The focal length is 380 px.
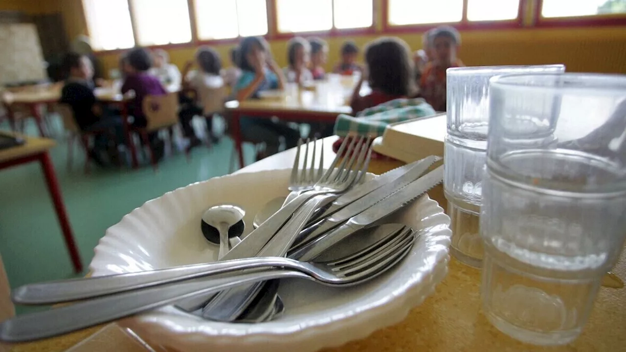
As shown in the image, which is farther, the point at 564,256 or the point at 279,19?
the point at 279,19

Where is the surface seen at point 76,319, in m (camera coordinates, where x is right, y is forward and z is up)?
(-0.13, 0.20, -0.08)

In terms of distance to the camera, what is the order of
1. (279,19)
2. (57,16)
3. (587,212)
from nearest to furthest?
(587,212)
(279,19)
(57,16)

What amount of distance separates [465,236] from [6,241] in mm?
2421

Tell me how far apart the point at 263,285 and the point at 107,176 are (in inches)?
123

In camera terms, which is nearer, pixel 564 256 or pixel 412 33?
pixel 564 256

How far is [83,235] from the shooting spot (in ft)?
6.59

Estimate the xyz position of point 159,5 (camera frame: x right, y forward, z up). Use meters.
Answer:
(-2.62, 6.50, 2.92)

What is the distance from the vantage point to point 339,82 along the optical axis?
10.3 ft

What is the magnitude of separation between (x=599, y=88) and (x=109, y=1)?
8468 mm

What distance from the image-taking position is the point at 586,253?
24 cm

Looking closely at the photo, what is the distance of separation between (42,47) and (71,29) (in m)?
0.64

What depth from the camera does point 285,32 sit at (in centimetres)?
541

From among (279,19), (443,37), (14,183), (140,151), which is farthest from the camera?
(279,19)

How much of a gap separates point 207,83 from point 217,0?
3305 millimetres

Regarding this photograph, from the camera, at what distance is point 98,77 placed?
6938 mm

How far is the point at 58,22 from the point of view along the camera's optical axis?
7.26 metres

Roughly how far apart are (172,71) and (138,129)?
2.02 m

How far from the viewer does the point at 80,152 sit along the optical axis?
12.6 ft

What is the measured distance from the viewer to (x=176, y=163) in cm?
324

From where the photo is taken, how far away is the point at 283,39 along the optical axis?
541 centimetres

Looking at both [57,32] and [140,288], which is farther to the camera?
[57,32]

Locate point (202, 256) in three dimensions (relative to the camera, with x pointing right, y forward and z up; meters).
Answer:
(-0.11, 0.39, -0.08)
